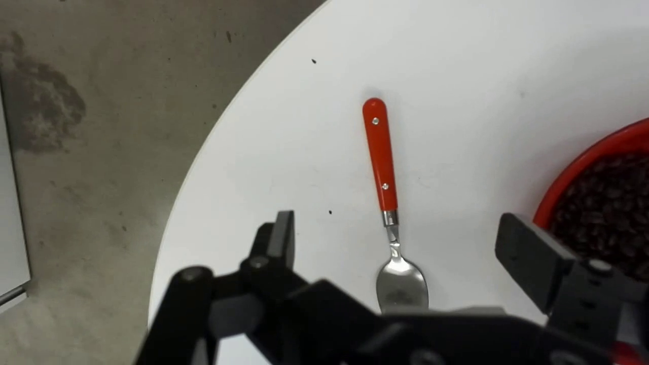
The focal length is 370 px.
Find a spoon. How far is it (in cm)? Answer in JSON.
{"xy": [402, 289], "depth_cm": 31.2}
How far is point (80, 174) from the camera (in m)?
1.23
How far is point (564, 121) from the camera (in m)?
0.26
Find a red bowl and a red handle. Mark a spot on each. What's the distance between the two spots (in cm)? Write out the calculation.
Red bowl: at (625, 141), depth ≈ 23.5 cm
Red handle: at (375, 112), depth ≈ 27.1 cm
Difference across the image ≈ 15.5 cm
Depth difference = 27.1 - 23.5 = 3.6 cm
Straight-line distance = √(difference across the image² + depth difference²) = √(15.5² + 3.6²) = 15.9 cm
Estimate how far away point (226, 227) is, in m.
0.33
